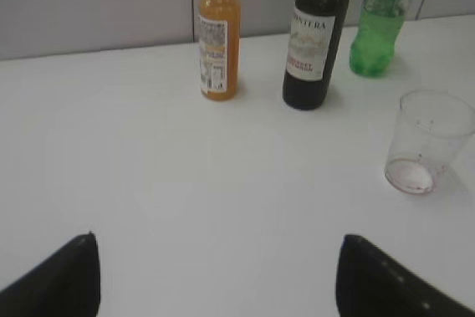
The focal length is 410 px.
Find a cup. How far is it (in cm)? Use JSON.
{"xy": [421, 114], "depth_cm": 43.4}
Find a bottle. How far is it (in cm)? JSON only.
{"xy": [321, 2], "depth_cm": 43.7}
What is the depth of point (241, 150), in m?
0.49
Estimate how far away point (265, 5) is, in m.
0.65
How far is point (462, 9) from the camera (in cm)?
75.8
